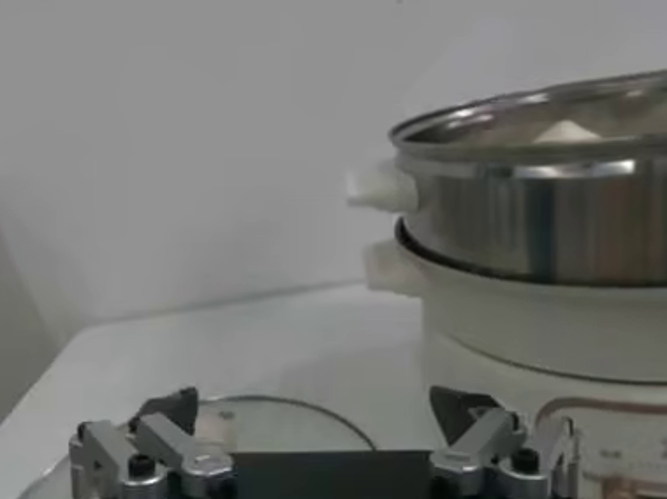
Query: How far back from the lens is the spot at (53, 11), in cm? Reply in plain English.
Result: The range from the camera to the spot at (53, 11) is 63.7cm.
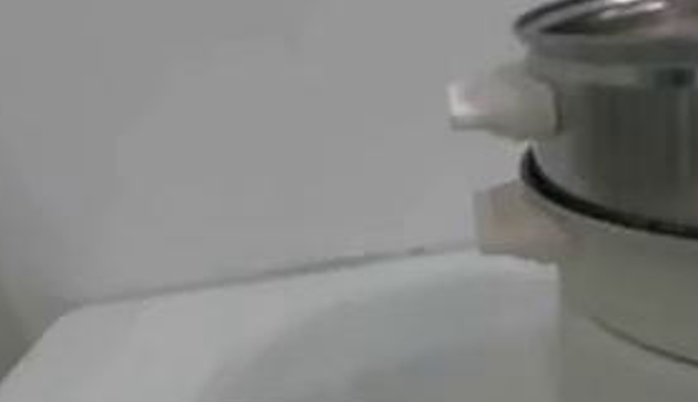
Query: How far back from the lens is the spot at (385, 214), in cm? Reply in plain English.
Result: The range from the camera to the spot at (385, 214) is 72.9cm.
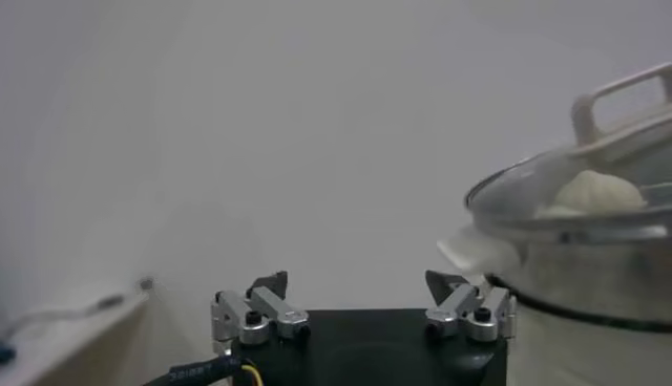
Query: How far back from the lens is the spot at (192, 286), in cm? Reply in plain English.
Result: The range from the camera to the spot at (192, 286) is 61.0cm.
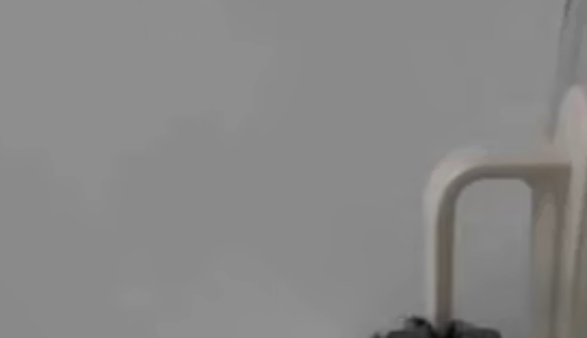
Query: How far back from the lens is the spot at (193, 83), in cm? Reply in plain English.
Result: The range from the camera to the spot at (193, 83) is 62.2cm.
